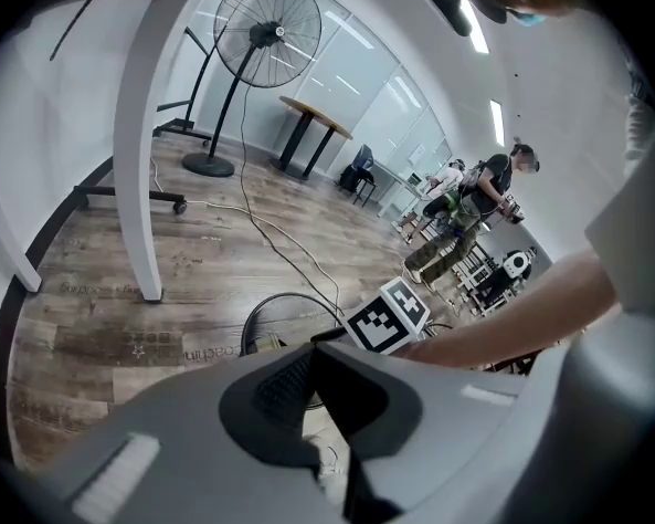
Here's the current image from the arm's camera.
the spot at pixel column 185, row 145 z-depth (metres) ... 1.03
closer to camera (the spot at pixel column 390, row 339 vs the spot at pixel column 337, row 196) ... spot at pixel column 390, row 339
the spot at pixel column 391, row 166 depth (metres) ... 3.32
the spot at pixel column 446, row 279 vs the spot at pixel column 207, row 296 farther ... spot at pixel column 446, row 279
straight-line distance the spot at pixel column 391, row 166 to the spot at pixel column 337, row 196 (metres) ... 2.05
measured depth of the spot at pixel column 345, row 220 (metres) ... 1.72
